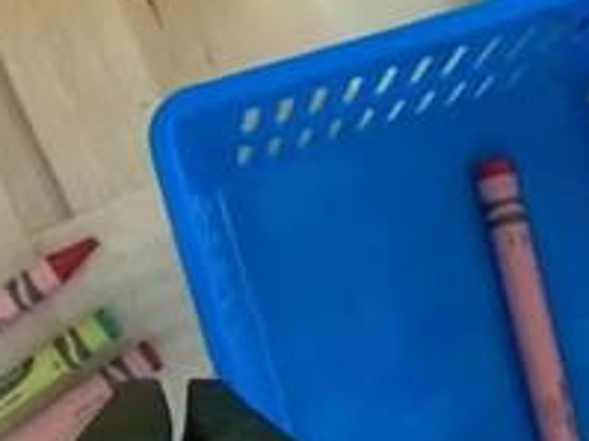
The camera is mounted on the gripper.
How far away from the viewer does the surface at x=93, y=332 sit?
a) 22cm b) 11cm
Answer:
a) 22cm
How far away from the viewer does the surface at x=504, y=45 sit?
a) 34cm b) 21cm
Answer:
b) 21cm
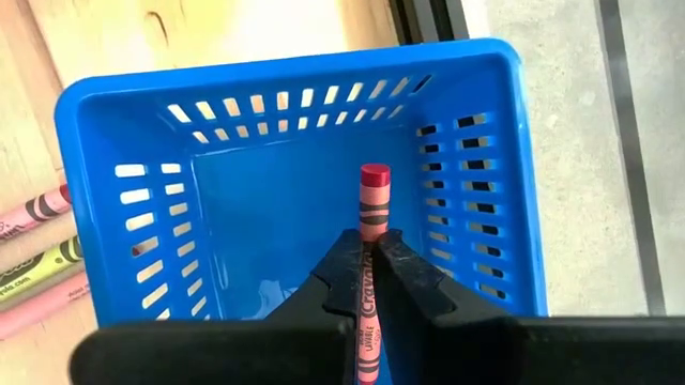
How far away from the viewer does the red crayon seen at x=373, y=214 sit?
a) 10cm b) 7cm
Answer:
a) 10cm
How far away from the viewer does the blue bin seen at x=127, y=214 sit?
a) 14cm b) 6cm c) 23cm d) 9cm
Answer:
d) 9cm
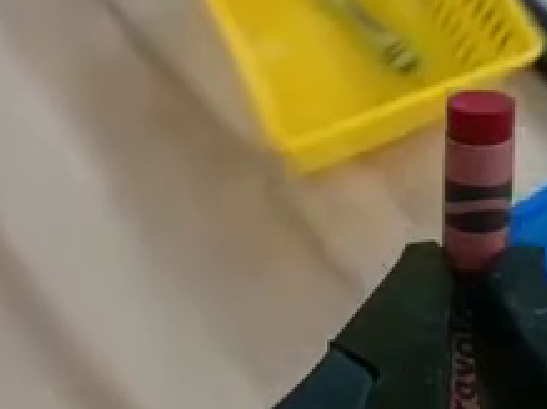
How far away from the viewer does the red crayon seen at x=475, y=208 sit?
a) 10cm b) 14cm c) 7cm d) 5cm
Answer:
a) 10cm
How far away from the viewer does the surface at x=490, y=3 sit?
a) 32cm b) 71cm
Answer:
a) 32cm
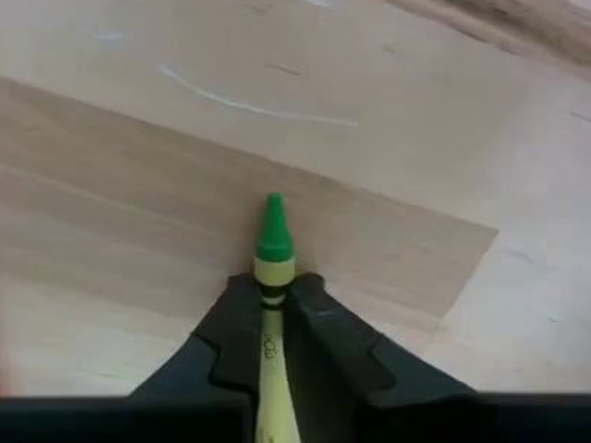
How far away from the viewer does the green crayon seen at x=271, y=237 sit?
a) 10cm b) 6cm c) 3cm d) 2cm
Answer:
a) 10cm
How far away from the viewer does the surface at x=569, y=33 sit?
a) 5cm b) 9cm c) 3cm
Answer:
b) 9cm
